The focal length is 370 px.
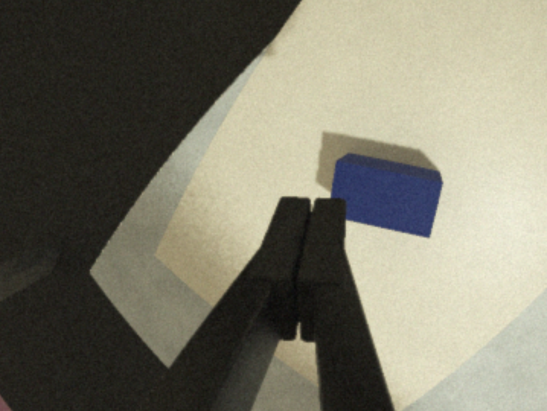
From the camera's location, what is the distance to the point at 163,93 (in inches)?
42.59

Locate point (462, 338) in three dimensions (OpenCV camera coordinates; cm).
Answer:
(16.2, 11.9, 28.1)

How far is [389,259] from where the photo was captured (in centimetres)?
28.8

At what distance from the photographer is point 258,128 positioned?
11.91 inches

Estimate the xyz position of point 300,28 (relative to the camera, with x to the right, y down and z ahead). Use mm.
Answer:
(17, -138, 267)

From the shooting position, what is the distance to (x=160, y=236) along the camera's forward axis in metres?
0.377

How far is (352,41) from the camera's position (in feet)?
0.837

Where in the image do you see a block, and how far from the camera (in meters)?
(387, 194), 0.232 meters

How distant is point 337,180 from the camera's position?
0.797ft

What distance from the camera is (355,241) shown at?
295 mm

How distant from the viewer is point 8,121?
148.1cm
